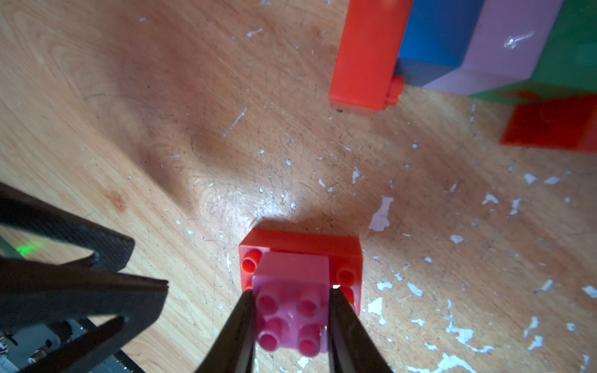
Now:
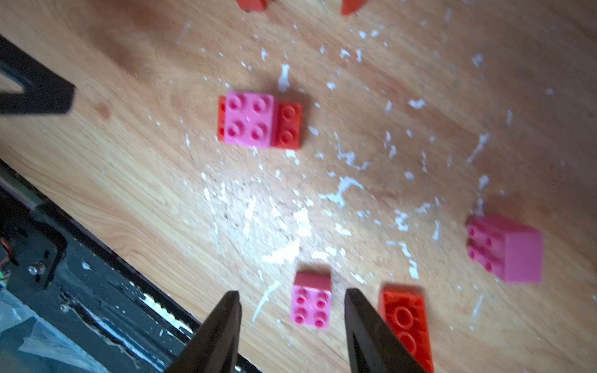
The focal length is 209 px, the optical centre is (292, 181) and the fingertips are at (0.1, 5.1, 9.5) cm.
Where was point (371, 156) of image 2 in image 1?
[499, 341]
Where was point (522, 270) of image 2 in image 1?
out of view
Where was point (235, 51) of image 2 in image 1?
[311, 163]
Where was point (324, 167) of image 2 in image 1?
[423, 336]
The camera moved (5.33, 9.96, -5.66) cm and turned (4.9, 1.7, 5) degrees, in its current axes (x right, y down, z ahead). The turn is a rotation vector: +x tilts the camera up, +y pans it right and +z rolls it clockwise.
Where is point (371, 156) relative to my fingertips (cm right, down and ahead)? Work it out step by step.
Same point in image 1: (499, 341)
Lens distortion: small
Corrected for the turn = (499, 341) rotated by (-4.9, -1.7, -5) degrees = (515, 346)
Disparity in y = 346 - 156 = 190 px
Pixels from centre = 346 - 181 = 165 px
Depth = (focal length * move down - pixels from centre * move ahead) / disparity = (209 * 9.96 - 165 * (-5.66)) / 190 = (2081.64 - (-933.9)) / 190 = 3015.54 / 190 = 15.9 cm
Right of the camera = (x - centre x) * depth / focal length = (371 - 292) * 15.9 / 209 = 6.0 cm
Down from the camera = (y - centre y) * depth / focal length = (156 - 181) * 15.9 / 209 = -1.9 cm
Offset = (right, down, depth) - fingertips = (6.0, -1.9, 15.9) - (0.1, 5.1, 9.5) = (5.9, -7.0, 6.4) cm
Between the fingers? no
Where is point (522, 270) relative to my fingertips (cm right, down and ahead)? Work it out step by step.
Same point in image 1: out of view, so can't triangulate
Depth by eye: about 13.2 cm
Right of the camera: about 14.6 cm
Down from the camera: about 5.2 cm
Offset = (right, down, depth) - fingertips = (14.6, 5.2, 13.2) - (0.1, 5.1, 9.5) = (14.5, 0.1, 3.7) cm
Between the fingers? no
